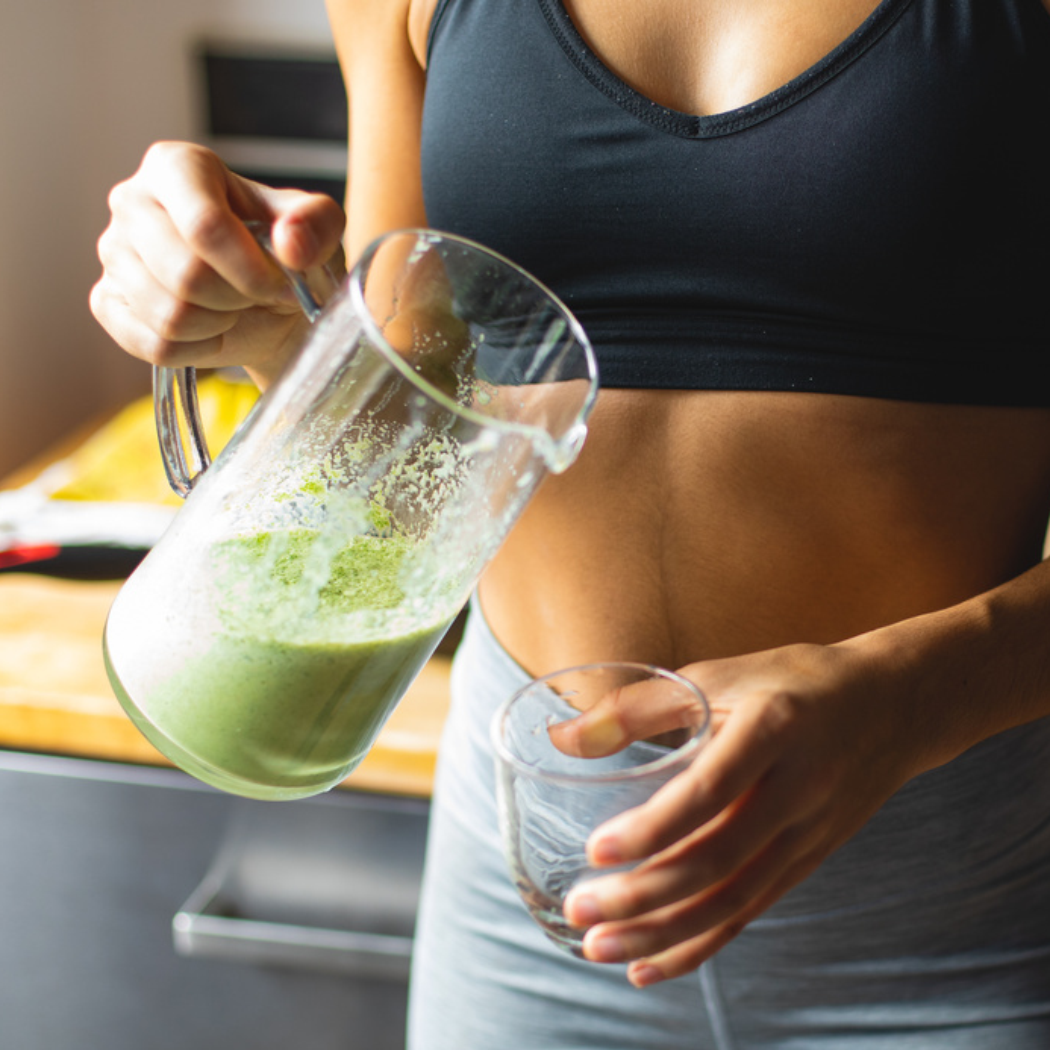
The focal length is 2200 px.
Input: Say which is more distant from the camera: the drinking glass at (587, 771) or the surface at (941, 462).
Output: The surface at (941, 462)
Input: How far is the glass pitcher at (346, 515) from where the picture was taken (inches)?
Output: Roughly 31.7 inches
Input: how far away is the surface at (1014, 685) from the camera in this shot
[inches]
Output: Roughly 33.9 inches
Input: Find the distance between the surface at (838, 79) and the camera. [inches]
Output: Roughly 34.8 inches
Input: Please tell me the depth of the surface at (435, 502) as seen from the camera. [inches]
Output: Roughly 31.7 inches
